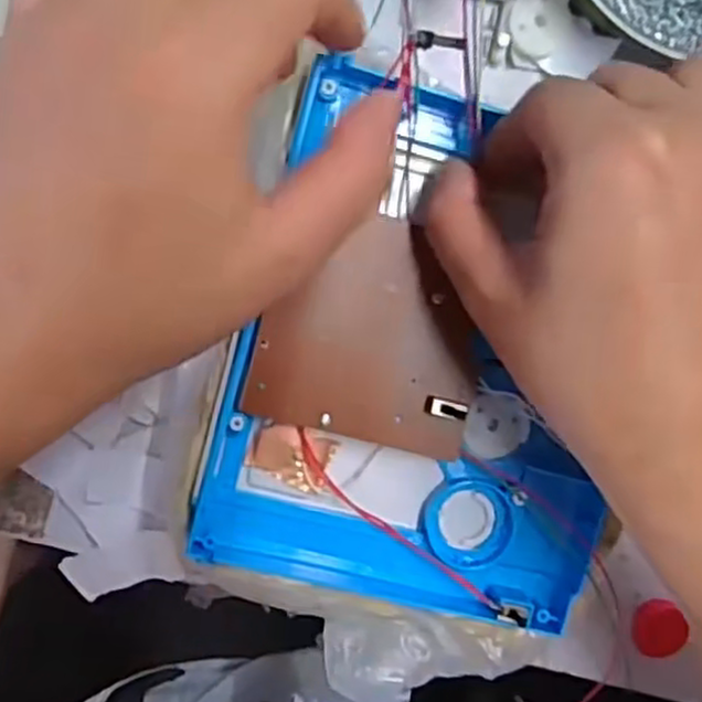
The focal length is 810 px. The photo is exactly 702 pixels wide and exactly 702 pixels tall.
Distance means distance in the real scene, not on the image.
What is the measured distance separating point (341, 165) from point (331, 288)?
2.32 inches

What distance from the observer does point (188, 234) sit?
0.604ft

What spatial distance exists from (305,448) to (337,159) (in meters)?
0.10

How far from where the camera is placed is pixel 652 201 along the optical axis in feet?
0.62

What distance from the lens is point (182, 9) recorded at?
0.18m

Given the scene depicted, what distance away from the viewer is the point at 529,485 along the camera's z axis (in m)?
0.28

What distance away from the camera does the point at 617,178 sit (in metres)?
0.19

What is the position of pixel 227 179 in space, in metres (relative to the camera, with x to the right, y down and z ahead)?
(-0.028, -0.039, 0.184)

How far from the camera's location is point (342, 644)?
0.923 ft

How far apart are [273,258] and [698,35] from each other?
0.20 m

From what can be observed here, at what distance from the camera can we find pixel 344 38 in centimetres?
22.5

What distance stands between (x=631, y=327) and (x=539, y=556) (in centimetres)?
11.7

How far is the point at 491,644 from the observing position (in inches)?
11.09

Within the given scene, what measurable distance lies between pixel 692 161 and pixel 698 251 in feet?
0.07

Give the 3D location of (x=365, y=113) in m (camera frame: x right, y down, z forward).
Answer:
(0.004, -0.062, 0.211)

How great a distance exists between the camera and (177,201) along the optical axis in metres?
0.18

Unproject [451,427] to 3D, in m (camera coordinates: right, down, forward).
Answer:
(0.033, 0.025, 0.267)
